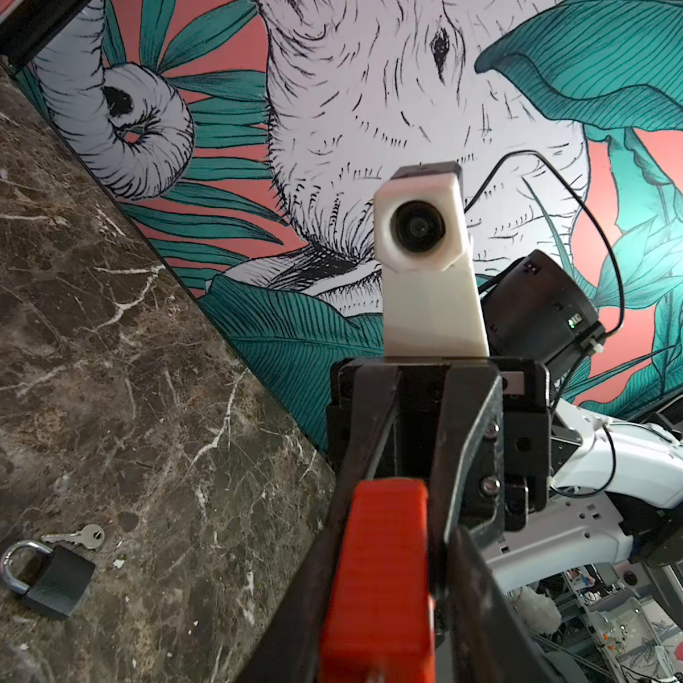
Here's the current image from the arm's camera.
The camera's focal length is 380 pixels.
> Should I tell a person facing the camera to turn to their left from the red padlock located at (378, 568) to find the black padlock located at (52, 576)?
No.
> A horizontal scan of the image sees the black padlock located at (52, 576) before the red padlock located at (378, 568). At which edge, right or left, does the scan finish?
Right.
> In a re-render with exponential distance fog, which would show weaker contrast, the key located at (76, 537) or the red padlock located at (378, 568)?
The key.
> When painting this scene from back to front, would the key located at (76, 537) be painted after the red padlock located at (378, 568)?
No.
